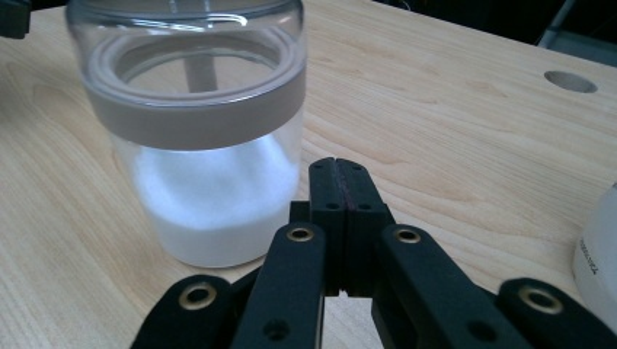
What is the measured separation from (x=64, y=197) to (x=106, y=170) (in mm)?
27

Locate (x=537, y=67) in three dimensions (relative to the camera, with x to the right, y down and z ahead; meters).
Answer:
(0.260, -0.121, 0.355)

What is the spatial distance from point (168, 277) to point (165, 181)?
5.9cm

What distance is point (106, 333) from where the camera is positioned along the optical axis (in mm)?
129

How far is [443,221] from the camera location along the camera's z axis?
7.22 inches

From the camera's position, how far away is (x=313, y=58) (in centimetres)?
33.4

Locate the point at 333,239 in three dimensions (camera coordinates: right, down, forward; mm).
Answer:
(7, 16, 80)

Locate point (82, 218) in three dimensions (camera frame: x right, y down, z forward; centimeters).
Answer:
(-12.2, 2.4, 17.0)

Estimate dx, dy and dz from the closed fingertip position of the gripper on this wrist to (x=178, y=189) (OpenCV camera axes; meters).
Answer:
(-0.057, -0.001, 0.004)

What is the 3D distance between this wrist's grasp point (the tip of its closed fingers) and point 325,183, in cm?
2.0

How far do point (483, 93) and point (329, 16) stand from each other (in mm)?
241

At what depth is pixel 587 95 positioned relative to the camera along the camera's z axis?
0.313m

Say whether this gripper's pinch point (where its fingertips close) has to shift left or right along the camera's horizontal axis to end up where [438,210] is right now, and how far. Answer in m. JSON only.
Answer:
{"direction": "right", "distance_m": 0.070}

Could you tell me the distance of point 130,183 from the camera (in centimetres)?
19.1

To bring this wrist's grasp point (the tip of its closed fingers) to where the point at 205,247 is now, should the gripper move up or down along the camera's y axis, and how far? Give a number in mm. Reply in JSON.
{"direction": "down", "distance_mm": 26}

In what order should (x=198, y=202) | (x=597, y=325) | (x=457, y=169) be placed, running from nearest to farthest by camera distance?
(x=597, y=325), (x=198, y=202), (x=457, y=169)

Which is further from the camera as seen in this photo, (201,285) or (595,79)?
(595,79)

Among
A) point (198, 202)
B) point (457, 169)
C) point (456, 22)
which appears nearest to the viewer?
point (198, 202)

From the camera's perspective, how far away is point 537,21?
129.6cm

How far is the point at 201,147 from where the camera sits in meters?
0.100

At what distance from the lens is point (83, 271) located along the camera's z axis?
0.148 meters

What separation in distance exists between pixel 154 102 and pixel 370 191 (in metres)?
0.066

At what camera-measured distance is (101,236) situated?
0.162 meters

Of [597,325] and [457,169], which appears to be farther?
[457,169]

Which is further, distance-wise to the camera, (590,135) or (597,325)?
(590,135)

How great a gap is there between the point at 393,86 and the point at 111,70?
249mm

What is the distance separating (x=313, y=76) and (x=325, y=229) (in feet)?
0.820
